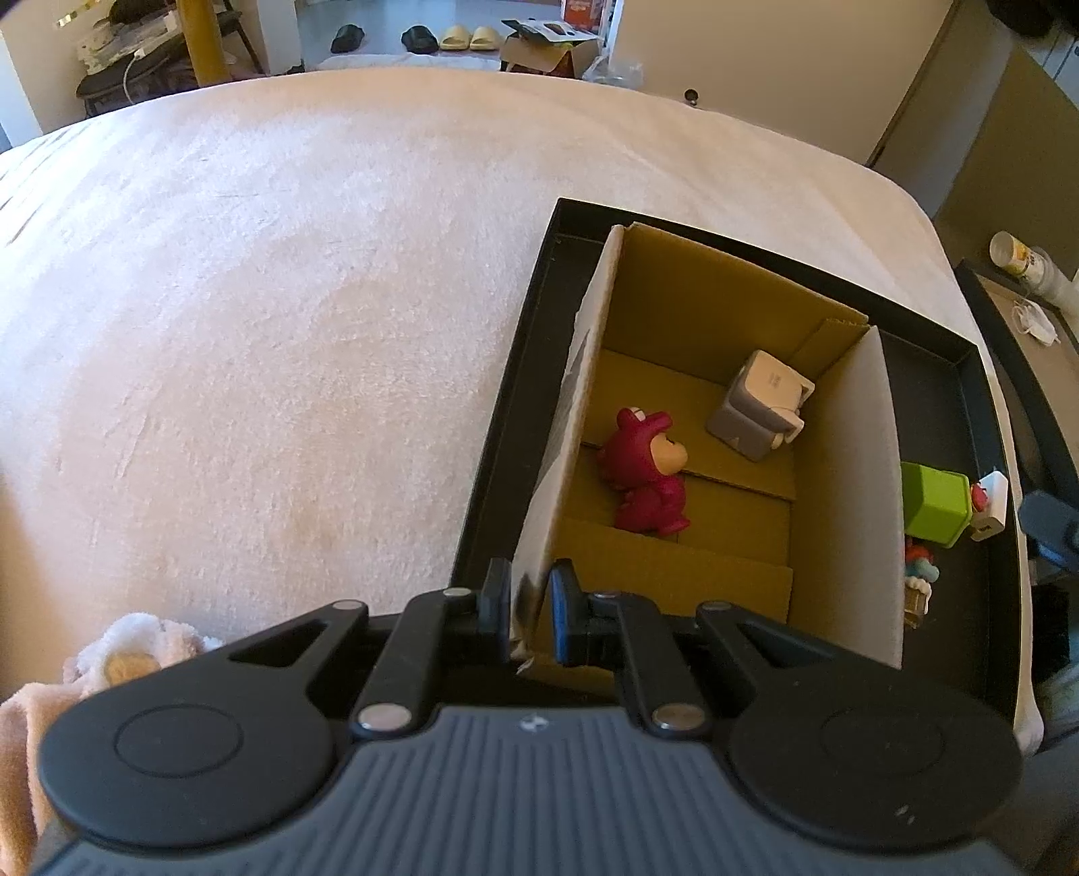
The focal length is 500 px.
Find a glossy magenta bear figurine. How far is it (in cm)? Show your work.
Position in the image: (642, 463)
Opposite edges: (641, 410), (644, 532)
Apparent size = √((644 - 641)² + (532 - 410)²) = 122 px
Actual size ≈ 5.8 cm
Distance from the camera = focal length × actual size / apparent size = 500 × 5.8 / 122 = 23.8 cm
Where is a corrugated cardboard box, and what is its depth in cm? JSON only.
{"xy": [796, 536], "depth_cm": 24.8}
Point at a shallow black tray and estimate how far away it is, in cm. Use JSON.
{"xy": [942, 418], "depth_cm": 31.1}
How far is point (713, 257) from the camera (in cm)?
21.9
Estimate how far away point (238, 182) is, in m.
0.36
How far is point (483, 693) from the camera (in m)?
0.21
